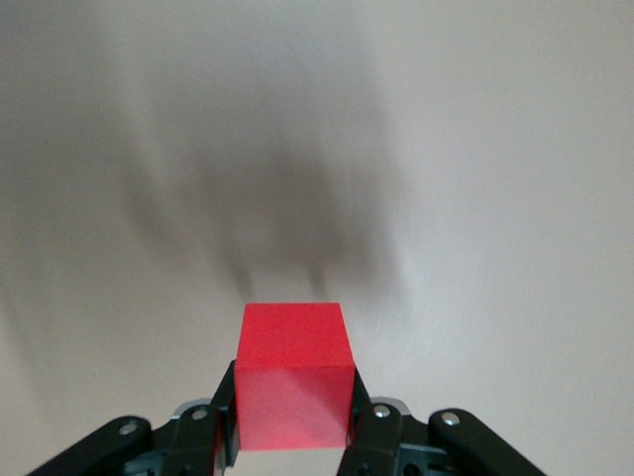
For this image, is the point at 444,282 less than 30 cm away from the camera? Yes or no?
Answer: Yes.
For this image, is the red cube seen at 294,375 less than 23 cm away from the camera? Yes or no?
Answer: Yes.
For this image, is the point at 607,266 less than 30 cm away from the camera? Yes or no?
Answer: Yes.
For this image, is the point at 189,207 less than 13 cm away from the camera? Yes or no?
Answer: No.
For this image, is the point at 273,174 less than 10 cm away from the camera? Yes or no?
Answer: No.
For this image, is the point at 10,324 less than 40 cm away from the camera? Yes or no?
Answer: Yes.
